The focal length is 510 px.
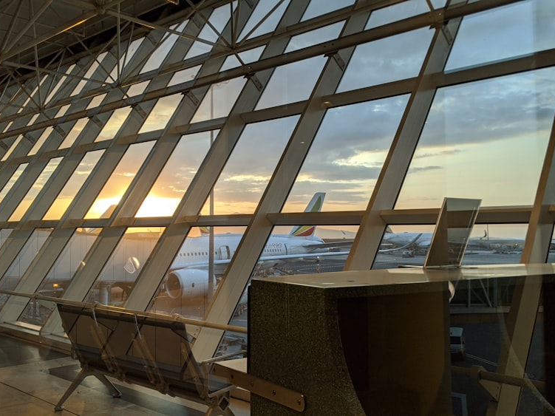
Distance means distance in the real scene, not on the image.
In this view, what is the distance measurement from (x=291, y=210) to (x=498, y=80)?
230 cm

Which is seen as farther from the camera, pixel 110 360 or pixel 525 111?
pixel 110 360

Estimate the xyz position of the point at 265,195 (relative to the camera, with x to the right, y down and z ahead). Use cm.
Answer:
(-8, -8, 328)

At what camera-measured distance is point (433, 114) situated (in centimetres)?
89

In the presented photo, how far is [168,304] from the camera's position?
393 cm

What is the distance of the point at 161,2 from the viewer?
7795 mm

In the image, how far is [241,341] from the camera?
9.42 feet

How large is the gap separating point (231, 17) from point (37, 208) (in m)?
3.50

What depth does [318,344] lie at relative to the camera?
1008 mm

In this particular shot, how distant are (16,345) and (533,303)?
408 centimetres

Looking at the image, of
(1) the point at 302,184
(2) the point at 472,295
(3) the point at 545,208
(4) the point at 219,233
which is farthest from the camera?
(4) the point at 219,233

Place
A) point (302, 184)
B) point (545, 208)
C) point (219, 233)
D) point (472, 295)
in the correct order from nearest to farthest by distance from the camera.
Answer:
1. point (545, 208)
2. point (472, 295)
3. point (302, 184)
4. point (219, 233)

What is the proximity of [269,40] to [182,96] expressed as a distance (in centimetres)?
127

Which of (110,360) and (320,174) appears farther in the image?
(110,360)

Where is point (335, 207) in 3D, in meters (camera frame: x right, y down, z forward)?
(0.31, 0.00, 2.75)

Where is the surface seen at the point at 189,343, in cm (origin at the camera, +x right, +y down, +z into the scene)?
(-63, 98, 369)

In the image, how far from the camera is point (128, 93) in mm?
6667

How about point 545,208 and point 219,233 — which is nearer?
point 545,208

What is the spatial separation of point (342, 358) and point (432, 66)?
0.59 meters

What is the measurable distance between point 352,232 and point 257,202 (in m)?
1.26

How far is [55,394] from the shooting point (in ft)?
11.4

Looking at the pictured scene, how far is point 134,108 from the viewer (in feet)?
20.9

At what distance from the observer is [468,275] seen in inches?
33.0
